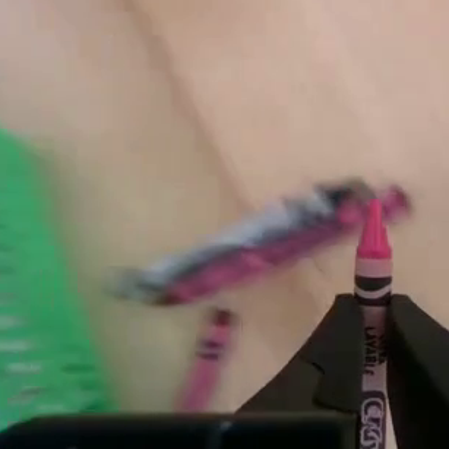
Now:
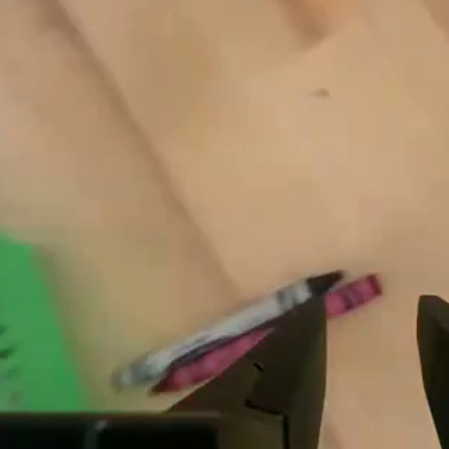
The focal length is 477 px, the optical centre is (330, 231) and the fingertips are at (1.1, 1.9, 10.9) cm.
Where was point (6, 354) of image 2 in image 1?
out of view
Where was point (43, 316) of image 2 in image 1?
[39, 222]
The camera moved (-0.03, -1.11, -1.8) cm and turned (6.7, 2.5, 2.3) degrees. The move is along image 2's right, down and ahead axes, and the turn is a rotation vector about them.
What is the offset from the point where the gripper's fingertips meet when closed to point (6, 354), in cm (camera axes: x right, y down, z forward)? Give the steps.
Same point in image 1: out of view, so can't triangulate
Depth by eye: about 14.3 cm
Right of the camera = (x - centre x) * depth / focal length = (6 - 330) * 14.3 / 477 = -9.7 cm
Down from the camera = (y - centre y) * depth / focal length = (354 - 231) * 14.3 / 477 = 3.7 cm
From the fingertips = (right, down, depth) - fingertips = (-9.7, 3.7, 14.3) - (1.1, 1.9, 10.9) = (-10.8, 1.8, 3.4) cm
If I closed now, would that point be between the fingertips? no
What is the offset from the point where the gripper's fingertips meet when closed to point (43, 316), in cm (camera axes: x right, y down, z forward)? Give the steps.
Same point in image 1: (39, 222)
Lens distortion: small
Without the rotation = (39, 222) rotated by (-6.7, -2.5, -2.3) degrees = (9, 291)
Parallax in x = 9 - 43 = -34 px
Pixels from centre = 9 - 330 = -321 px
Depth = (focal length * move right - pixels from centre * move ahead) / parallax = (477 * (-0.03) - (-321) * (-1.8)) / (-34) = (-14.31 - 577.8) / (-34) = -592.11 / (-34) = 17.4 cm
Right of the camera: about -10.6 cm
Down from the camera: about 3.2 cm
From the fingertips = (right, down, depth) - fingertips = (-10.6, 3.2, 17.4) - (1.1, 1.9, 10.9) = (-11.7, 1.3, 6.5) cm
If I closed now, would that point be between the fingertips? no
